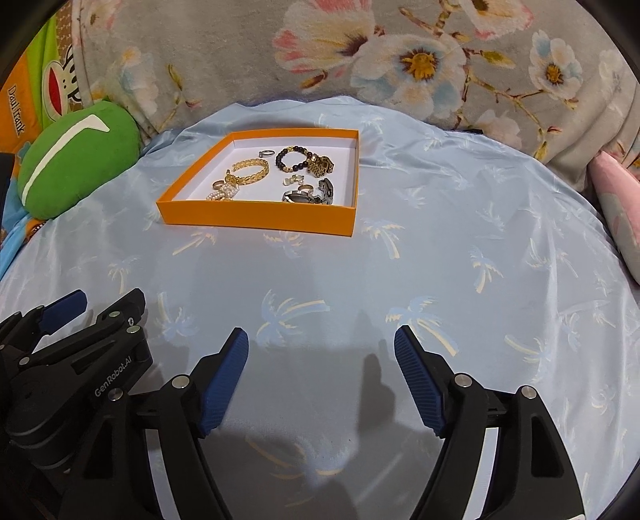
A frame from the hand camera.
In three-dimensional space, how far apart are pixel x=290, y=455 and pixel x=154, y=340? Use a full sentence.
The real-world distance between pixel x=290, y=455 and pixel x=154, y=340 is approximately 0.12 metres.

Estimate the camera's range to pixel x=154, y=340. Tell me briefly.
In camera coordinates, pixel x=154, y=340 has a depth of 0.14 metres.

Work out how far pixel x=290, y=455 is from the camera's viewpoint. Tell me briefly.
The image puts pixel x=290, y=455 at a depth of 0.10 metres.

i need the depth for pixel x=207, y=193
Tell me briefly.
Along the camera's viewing axis, pixel x=207, y=193 is 0.27 metres out.

